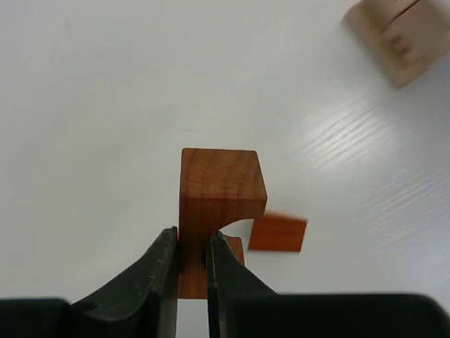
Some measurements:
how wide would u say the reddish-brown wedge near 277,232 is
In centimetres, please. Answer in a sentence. Side to side, the width of the reddish-brown wedge near 277,232 is about 3.0 centimetres.
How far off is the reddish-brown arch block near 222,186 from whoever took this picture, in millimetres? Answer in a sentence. The reddish-brown arch block near 222,186 lies at roughly 123 millimetres from the camera.
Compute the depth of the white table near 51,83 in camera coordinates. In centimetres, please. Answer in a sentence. Along the camera's viewing axis, the white table near 51,83 is 34.9 centimetres out.
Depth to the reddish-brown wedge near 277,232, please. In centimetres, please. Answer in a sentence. In camera coordinates, the reddish-brown wedge near 277,232 has a depth of 29.1 centimetres.
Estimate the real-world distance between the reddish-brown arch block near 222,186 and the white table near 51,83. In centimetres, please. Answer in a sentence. The Euclidean distance from the reddish-brown arch block near 222,186 to the white table near 51,83 measures 29.6 centimetres.
